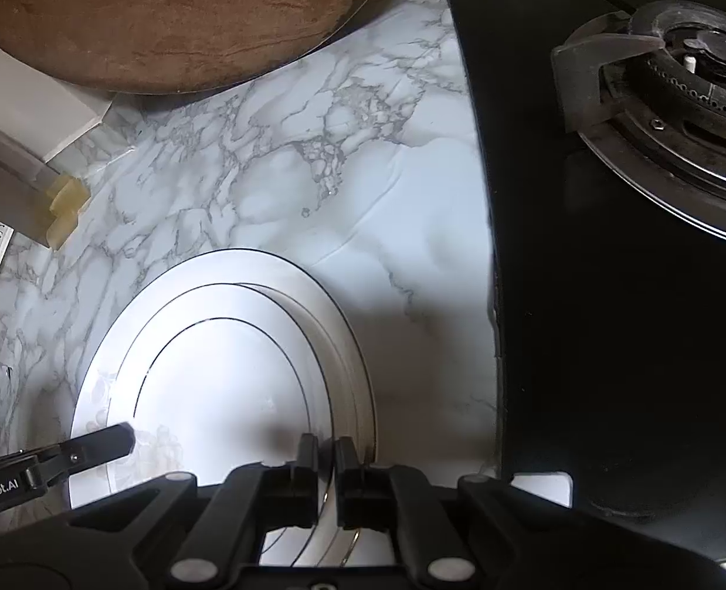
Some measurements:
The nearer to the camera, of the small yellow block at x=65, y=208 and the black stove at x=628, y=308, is the black stove.
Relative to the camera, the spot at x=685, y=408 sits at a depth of 135 mm.
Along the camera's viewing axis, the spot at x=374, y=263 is 229 mm out.
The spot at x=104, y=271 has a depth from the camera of 344 mm.
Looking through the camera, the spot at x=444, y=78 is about 272 mm away.
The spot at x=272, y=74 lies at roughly 364 mm from the camera.
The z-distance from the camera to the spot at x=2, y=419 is 343 mm.
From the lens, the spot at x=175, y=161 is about 366 mm away.
